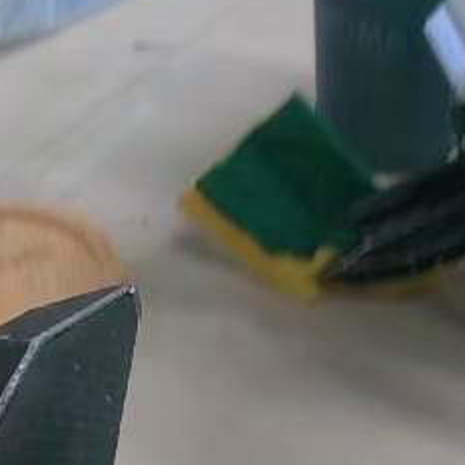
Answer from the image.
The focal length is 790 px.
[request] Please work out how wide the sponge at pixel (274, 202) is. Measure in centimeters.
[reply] The breadth of the sponge at pixel (274, 202) is about 6.5 cm.
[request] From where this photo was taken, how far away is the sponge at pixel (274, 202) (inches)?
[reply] Seen from the camera, the sponge at pixel (274, 202) lies at a depth of 12.8 in.
